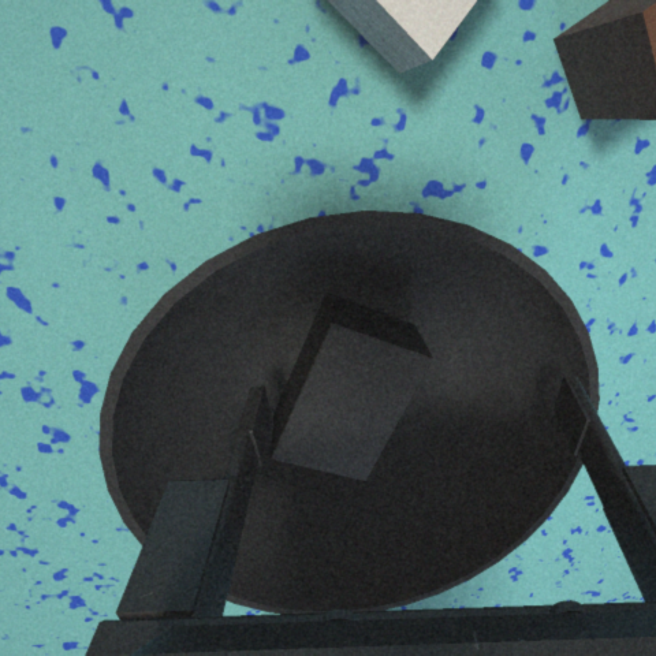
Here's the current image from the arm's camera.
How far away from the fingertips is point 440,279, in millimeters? Close to 38 millimeters.
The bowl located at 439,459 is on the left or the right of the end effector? Easy: right.
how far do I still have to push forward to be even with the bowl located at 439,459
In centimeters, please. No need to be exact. Approximately 2 centimeters.
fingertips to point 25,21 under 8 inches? yes
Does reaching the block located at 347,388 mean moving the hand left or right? Left, as far as I can tell.
